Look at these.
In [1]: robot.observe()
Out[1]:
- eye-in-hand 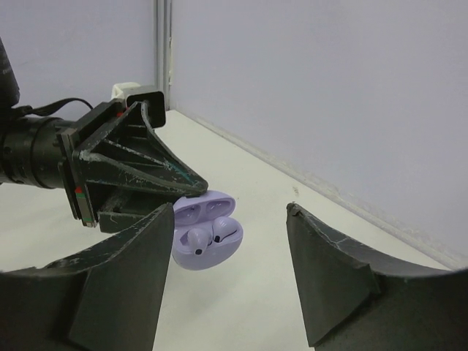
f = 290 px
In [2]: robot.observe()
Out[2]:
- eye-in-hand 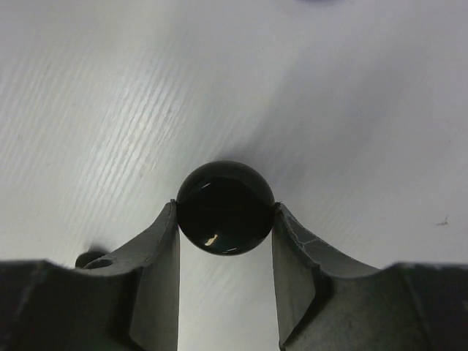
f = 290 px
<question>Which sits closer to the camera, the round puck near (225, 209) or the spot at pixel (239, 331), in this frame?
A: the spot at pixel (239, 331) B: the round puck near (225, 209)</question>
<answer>B: the round puck near (225, 209)</answer>
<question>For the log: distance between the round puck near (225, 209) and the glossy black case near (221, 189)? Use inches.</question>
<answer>0.4 in</answer>
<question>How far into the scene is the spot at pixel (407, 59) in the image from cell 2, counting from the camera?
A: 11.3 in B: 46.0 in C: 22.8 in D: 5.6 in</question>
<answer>D: 5.6 in</answer>
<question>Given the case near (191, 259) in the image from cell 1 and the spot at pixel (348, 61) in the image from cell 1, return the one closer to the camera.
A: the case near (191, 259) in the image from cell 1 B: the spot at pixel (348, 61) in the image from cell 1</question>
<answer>A: the case near (191, 259) in the image from cell 1</answer>
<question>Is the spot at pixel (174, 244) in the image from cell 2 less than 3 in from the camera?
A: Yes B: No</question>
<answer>B: No</answer>
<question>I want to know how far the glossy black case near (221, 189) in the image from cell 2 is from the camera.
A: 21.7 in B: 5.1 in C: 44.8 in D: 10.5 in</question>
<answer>B: 5.1 in</answer>
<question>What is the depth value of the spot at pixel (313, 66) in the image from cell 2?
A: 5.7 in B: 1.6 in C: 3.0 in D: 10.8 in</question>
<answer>A: 5.7 in</answer>
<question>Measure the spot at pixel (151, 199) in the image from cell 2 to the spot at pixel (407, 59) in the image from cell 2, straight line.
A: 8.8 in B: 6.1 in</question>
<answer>B: 6.1 in</answer>
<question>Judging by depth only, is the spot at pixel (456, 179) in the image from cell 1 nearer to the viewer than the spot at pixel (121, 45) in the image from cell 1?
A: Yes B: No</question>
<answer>A: Yes</answer>
